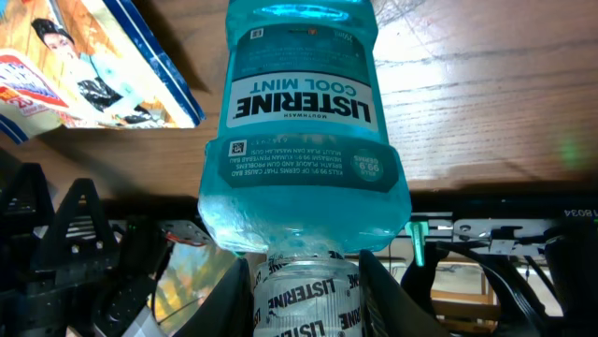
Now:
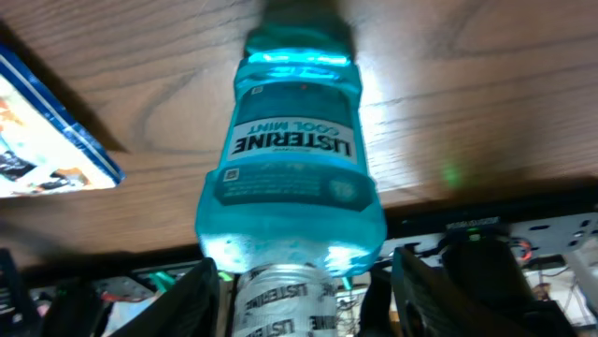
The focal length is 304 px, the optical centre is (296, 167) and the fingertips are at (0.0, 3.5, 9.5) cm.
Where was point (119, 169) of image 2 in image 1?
[199, 109]
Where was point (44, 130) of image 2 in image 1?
[132, 59]
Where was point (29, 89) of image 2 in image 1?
[120, 9]
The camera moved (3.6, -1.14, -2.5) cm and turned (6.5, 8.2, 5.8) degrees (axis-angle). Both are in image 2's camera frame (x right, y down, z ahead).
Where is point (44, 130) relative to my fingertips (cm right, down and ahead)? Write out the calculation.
In image 1: (132, 59)
Lens distortion: small
With the camera's turn undone = (132, 59) rotated by (-6.5, -8.2, -5.8) degrees = (68, 108)
Parallax in x = 68 − 44 = 24 px
Pixels from centre = 68 − 296 = -228 px
Depth = (focal length × move right − pixels from centre × move ahead) ÷ parallax = (304 × 3.6 − (-228) × (-2.5)) ÷ 24 = (1094.4 − 570) ÷ 24 = 524.4 ÷ 24 = 21.8 cm
Right of the camera ≈ -18.3 cm
Down from the camera ≈ -2.6 cm
Offset = (right, down, depth) − fingertips = (-18.3, -2.6, 21.8) − (0.0, 3.5, 9.5) = (-18.3, -6.1, 12.3) cm
Would closing now pinch that exact spot? no
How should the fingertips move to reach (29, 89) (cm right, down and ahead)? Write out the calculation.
In image 1: (120, 9)
Lens distortion: small
With the camera's turn undone = (120, 9) rotated by (-6.5, -8.2, -5.8) degrees = (53, 58)
Parallax in y = 58 − 89 = -31 px
Pixels from centre = 58 − 167 = -109 px
Depth = (focal length × move down − pixels from centre × move ahead) ÷ parallax = (304 × (-1.14) − (-109) × (-2.5)) ÷ (-31) = (-346.56 − 272.5) ÷ (-31) = -619.06 ÷ (-31) = 20.0 cm
Right of the camera ≈ -17.8 cm
Down from the camera ≈ -5.2 cm
Offset = (right, down, depth) − fingertips = (-17.8, -5.2, 20.0) − (0.0, 3.5, 9.5) = (-17.8, -8.7, 10.5) cm
Would closing now pinch that exact spot? no
